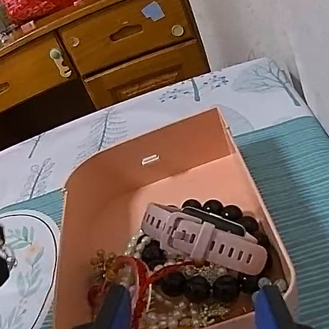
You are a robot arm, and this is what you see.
What does the pink rubber watch at (x=207, y=238) measure across?
A) 2.0 cm B) 1.0 cm
A) 2.0 cm
Tell me the actual length of the pink rubber watch at (x=207, y=238).
A) 6.9 cm B) 35.9 cm C) 20.7 cm D) 12.0 cm
A) 6.9 cm
what's the real distance the pink square plastic tray at (x=94, y=199) to the pink rubber watch at (x=207, y=238)
A) 30.1 cm B) 7.4 cm C) 14.9 cm
C) 14.9 cm
I want to know how far the pink rubber watch at (x=207, y=238) is from the camera.
A) 34.5 cm B) 17.9 cm
B) 17.9 cm
